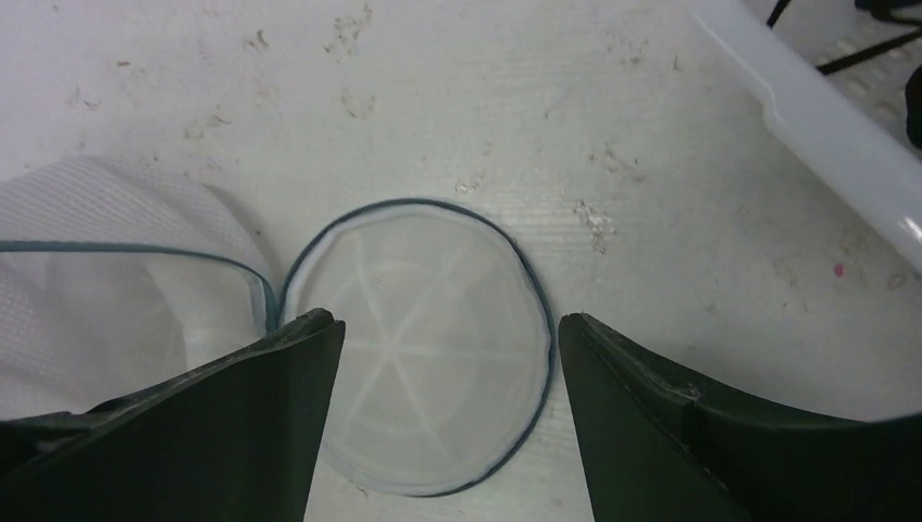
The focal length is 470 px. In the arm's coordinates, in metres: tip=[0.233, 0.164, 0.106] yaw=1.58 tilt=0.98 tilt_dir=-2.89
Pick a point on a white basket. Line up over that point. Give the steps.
White basket: pixel (834, 114)
Spot straight below the gripper: (516, 307)
Offset right in the picture ≈ 0.103 m
Offset up in the picture ≈ 0.053 m
Picture right, in the arm's axes = (cos(yaw), sin(yaw)) = (cos(1.58), sin(1.58)) = (-0.009, 1.000)
Picture up, in the arm's axes = (-sin(yaw), cos(yaw)) = (-1.000, -0.009)
Move = offset right · picture right + offset up · picture up = 0.103 · (-0.009, 1.000) + 0.053 · (-1.000, -0.009) = (-0.054, 0.103) m
New position = tip + move = (0.233, 0.164) + (-0.054, 0.103) = (0.179, 0.267) m
Length of the move = √((-0.054)² + 0.103²) = 0.116 m
Lined up before the move (within 0.02 m)? 0.116 ≥ 0.02, so no
